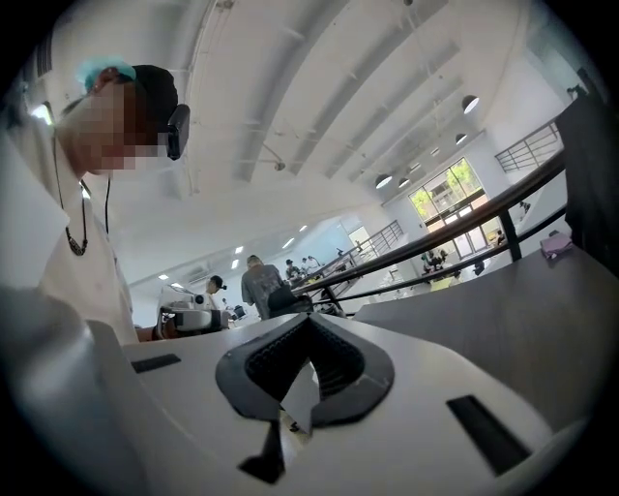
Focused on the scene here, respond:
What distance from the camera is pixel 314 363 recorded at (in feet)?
0.30

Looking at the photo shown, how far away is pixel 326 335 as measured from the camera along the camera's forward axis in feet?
0.28

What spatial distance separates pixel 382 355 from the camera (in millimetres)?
60

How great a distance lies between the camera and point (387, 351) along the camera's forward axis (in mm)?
62

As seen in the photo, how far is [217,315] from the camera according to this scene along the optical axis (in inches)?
6.62

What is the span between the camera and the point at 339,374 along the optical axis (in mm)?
72

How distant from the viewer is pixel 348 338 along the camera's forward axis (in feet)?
0.24

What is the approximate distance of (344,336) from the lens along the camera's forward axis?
7.6 cm

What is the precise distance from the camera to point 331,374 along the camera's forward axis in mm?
78
